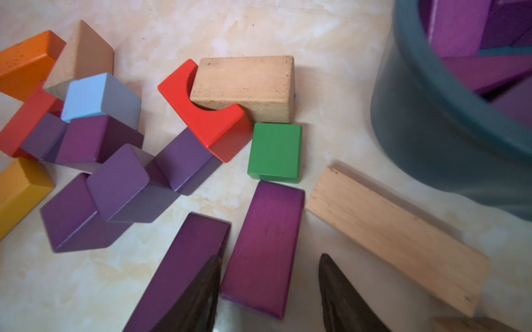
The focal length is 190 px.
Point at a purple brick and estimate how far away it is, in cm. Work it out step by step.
Position in the image: (255, 284)
Edges: (236, 241), (294, 255)
Size in the image = sqrt((294 - 236)^2 + (255 - 241)^2) = 60 px
Actual size ≈ 2.9 cm
Distance from the camera = focal length * actual size / size in the image = 190 * 2.9 / 60 = 9.2 cm
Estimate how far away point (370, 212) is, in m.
0.091
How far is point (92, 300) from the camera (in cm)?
11.2
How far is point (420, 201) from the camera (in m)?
0.101
